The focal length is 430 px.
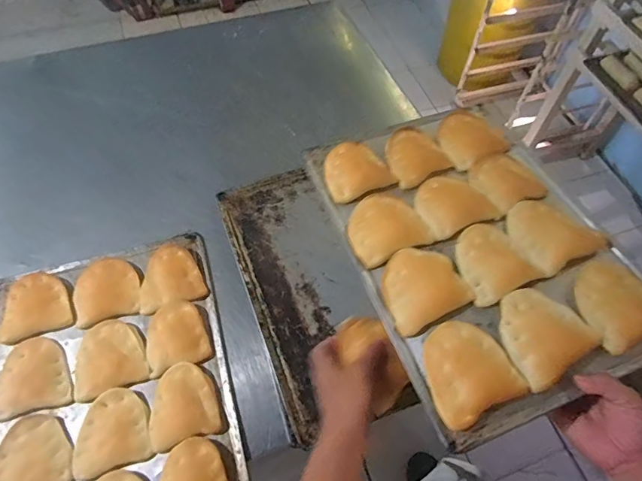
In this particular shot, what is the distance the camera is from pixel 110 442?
579 millimetres

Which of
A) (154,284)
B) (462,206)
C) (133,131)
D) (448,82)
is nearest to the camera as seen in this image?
(462,206)

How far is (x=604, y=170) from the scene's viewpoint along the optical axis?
6.364ft

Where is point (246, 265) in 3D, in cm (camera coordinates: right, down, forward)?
(-12.2, 4.1, 71.5)

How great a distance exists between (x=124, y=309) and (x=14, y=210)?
29.9 centimetres

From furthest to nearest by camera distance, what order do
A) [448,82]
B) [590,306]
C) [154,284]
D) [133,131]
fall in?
[448,82], [133,131], [154,284], [590,306]

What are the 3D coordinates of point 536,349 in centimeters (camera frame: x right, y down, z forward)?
(22.9, 11.6, 44.5)

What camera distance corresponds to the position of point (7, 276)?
71.0 centimetres

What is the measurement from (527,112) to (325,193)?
1421mm

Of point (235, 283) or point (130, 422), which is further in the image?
point (235, 283)

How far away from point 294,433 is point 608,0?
1.529 metres

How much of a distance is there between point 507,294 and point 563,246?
103 millimetres

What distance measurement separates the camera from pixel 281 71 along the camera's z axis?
0.950 metres

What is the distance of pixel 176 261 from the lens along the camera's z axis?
70.8 centimetres

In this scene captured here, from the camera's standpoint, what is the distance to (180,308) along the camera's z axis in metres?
0.665

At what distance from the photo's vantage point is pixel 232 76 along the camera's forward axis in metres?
0.957

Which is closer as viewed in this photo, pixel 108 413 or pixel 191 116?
pixel 108 413

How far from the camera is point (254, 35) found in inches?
40.07

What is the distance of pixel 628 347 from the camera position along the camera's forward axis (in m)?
0.451

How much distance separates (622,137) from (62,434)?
7.182ft

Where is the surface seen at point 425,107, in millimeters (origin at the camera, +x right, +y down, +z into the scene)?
(533, -677, 2156)

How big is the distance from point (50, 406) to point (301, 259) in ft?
1.323

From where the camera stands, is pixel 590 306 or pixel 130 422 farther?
pixel 130 422
